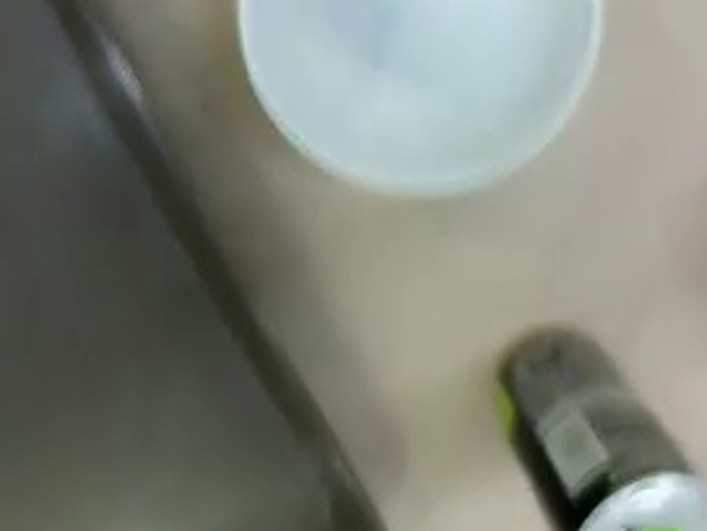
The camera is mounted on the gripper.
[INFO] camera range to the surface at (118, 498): 37.5 centimetres
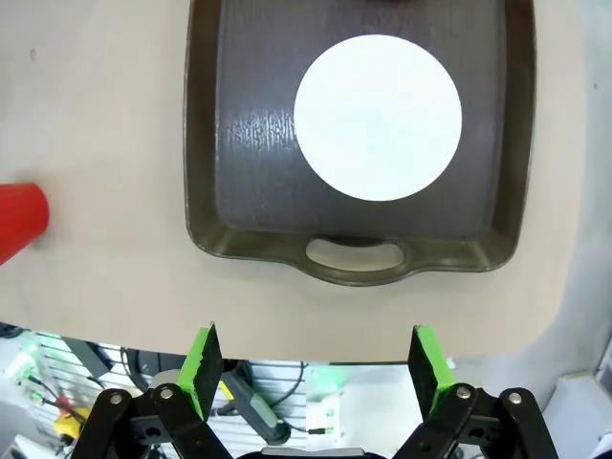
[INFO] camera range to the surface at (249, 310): 33.4 centimetres
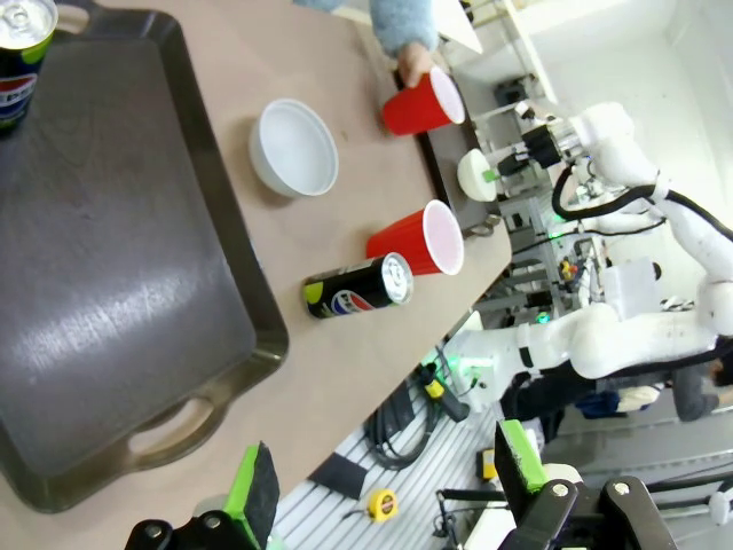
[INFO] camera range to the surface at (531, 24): 336.1 centimetres
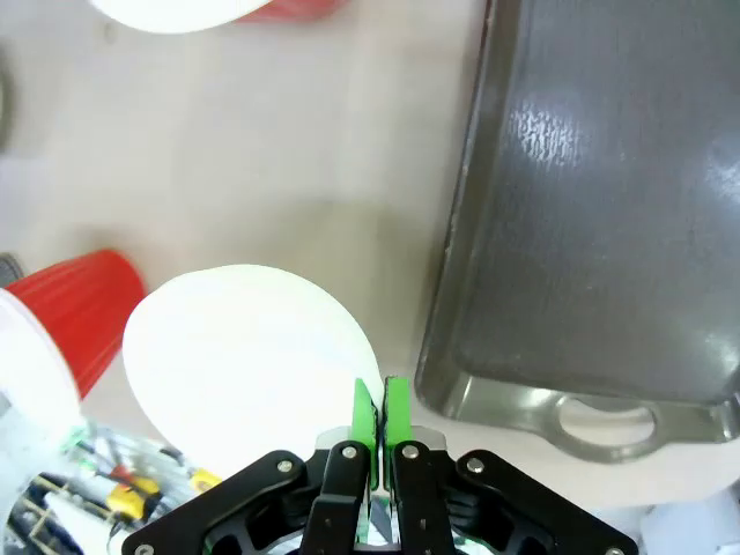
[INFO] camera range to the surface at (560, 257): 21.8 centimetres
